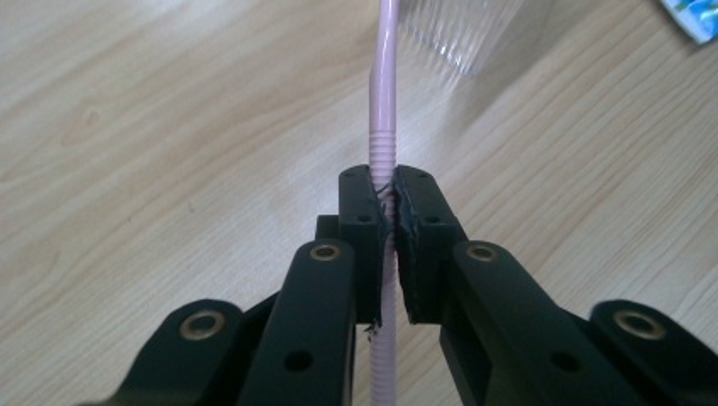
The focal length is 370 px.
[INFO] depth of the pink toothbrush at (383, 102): 11.3cm.
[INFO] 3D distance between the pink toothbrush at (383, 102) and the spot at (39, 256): 22.0cm.
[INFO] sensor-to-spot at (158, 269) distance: 20.6cm.
